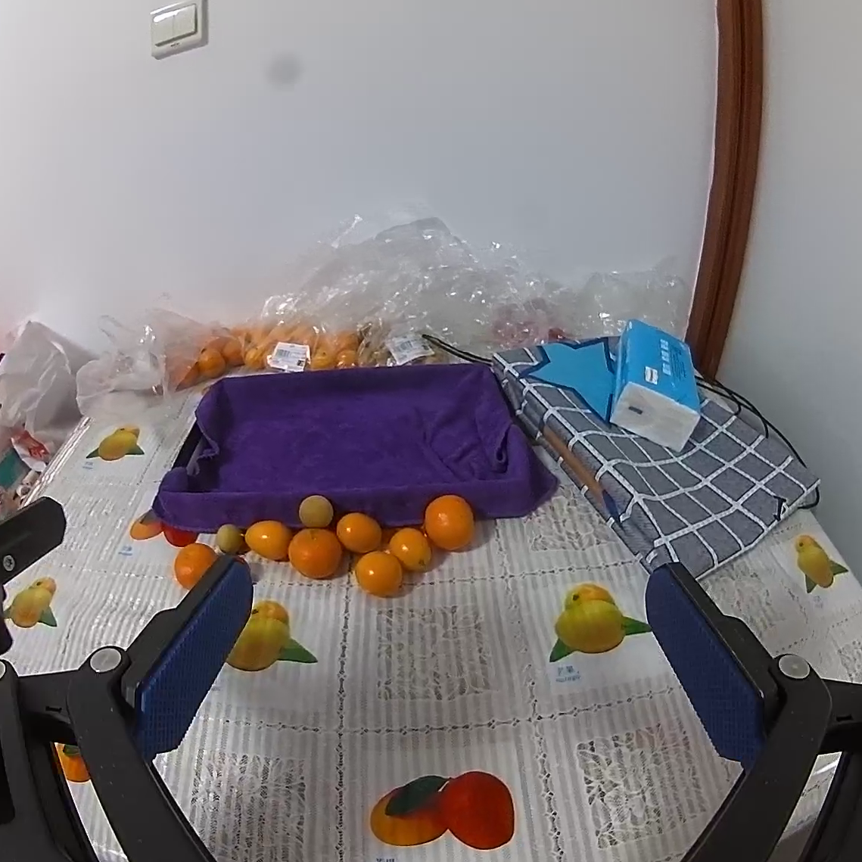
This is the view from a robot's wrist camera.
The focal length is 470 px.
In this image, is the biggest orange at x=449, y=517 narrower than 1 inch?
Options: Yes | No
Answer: No
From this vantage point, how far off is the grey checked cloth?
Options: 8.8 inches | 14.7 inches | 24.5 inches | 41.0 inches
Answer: 14.7 inches
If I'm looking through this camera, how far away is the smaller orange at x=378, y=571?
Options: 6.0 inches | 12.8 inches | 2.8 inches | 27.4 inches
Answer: 12.8 inches
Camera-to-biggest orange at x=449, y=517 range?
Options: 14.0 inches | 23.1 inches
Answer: 14.0 inches
